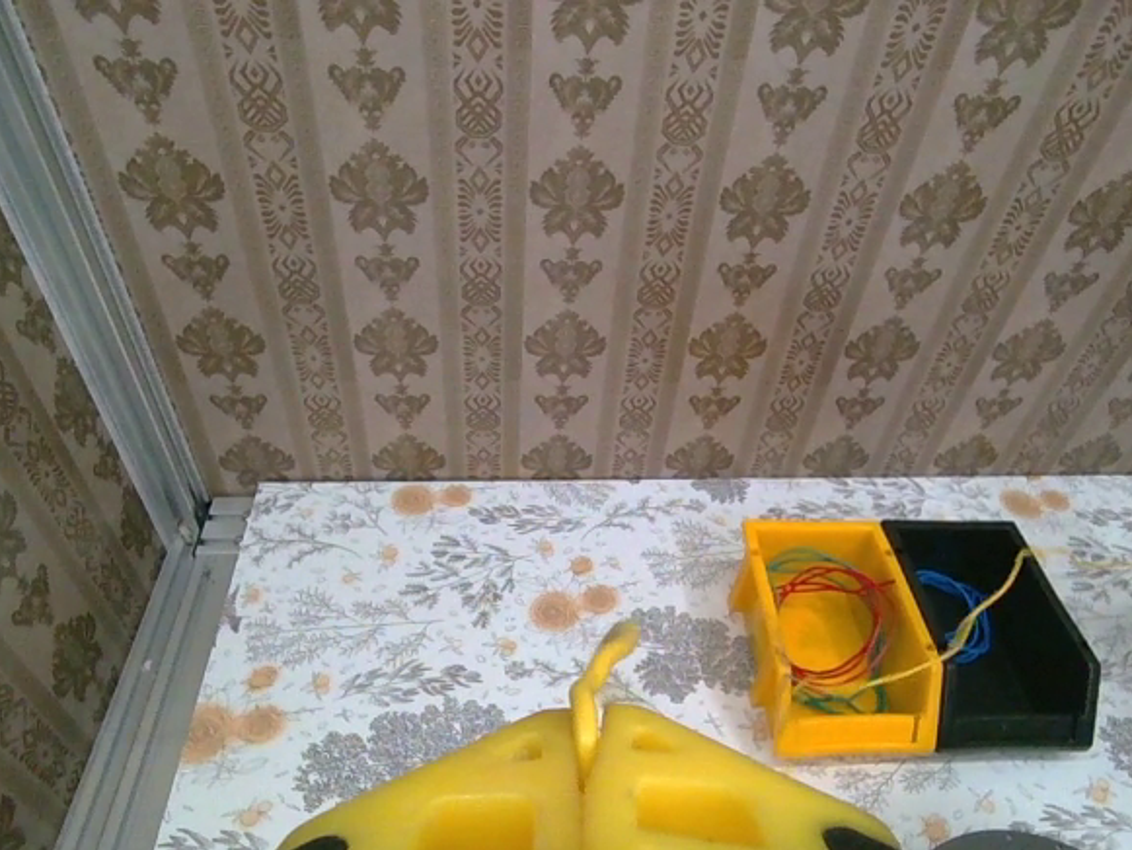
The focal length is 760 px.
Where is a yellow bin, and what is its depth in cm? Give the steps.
Pixel: (811, 632)
Opposite edges: (833, 520), (840, 754)
Apparent span = sqrt((840 - 833)^2 + (754 - 520)^2) = 234 px
Physical span ≈ 18.5 cm
Depth = focal length * physical span / apparent span = 760 * 18.5 / 234 = 60.1 cm
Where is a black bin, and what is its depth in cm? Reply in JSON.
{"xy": [1027, 693], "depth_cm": 60.9}
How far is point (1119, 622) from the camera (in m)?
0.675
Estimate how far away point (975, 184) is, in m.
0.568
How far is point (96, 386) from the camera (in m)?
0.591
